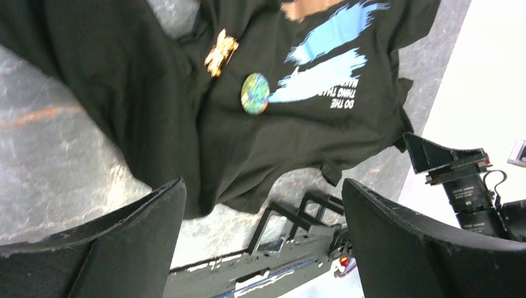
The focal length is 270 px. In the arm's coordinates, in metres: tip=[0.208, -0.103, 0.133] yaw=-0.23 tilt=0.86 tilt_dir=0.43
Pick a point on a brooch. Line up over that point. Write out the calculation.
Brooch: pixel (221, 52)
Spot straight below the gripper: (188, 141)
Offset right in the image ≈ 0.055 m
Offset up in the image ≈ 0.062 m
Image right, in the arm's axes = (cos(yaw), sin(yaw)) = (cos(-0.23), sin(-0.23)) = (0.974, -0.228)
Image up, in the arm's axes = (-sin(yaw), cos(yaw)) = (0.228, 0.974)
Move = offset right × image right + offset up × image up = 0.055 × (0.974, -0.228) + 0.062 × (0.228, 0.974) = (0.068, 0.048) m
New position = tip + move = (0.208, -0.103) + (0.068, 0.048) = (0.276, -0.055) m
Distance to move = √(0.068² + 0.048²) = 0.083 m
Lined up before moving (within 0.02 m)? 0.083 ≥ 0.02, so no
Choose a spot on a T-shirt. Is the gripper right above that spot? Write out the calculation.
T-shirt: pixel (320, 46)
Spot straight below the gripper: (188, 141)
Offset right in the image ≈ 0.205 m
Offset up in the image ≈ 0.062 m
Image right, in the arm's axes = (cos(yaw), sin(yaw)) = (cos(-0.23), sin(-0.23)) = (0.974, -0.228)
Image up, in the arm's axes = (-sin(yaw), cos(yaw)) = (0.228, 0.974)
Move = offset right × image right + offset up × image up = 0.205 × (0.974, -0.228) + 0.062 × (0.228, 0.974) = (0.214, 0.014) m
New position = tip + move = (0.208, -0.103) + (0.214, 0.014) = (0.422, -0.089) m
Distance to move = √(0.214² + 0.014²) = 0.214 m
Lined up (within 0.02 m)? 0.214 ≥ 0.02, so no
